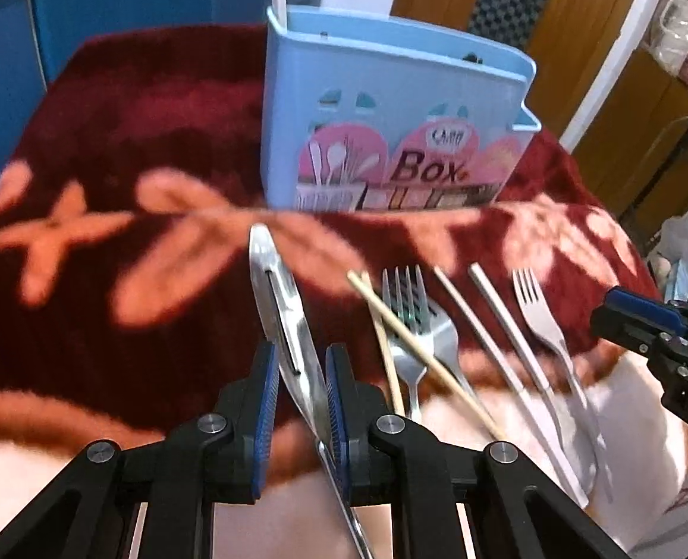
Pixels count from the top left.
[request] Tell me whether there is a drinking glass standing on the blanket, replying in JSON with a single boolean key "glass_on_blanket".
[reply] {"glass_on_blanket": false}
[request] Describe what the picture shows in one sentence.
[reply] Black gripper fingers reach toward a metal peeler on a dark red and orange patterned blanket, with forks, chopsticks and other utensils lying beside it and a light blue plastic box behind them.
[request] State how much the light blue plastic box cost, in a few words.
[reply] Can't tell its price from the photo.
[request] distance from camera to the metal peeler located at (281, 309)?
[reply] Roughly 17 centimetres.
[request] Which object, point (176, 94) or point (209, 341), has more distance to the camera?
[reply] Point (176, 94).
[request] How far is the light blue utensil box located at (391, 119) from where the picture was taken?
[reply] Roughly 18 centimetres.
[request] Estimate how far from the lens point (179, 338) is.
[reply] Roughly 16 centimetres.
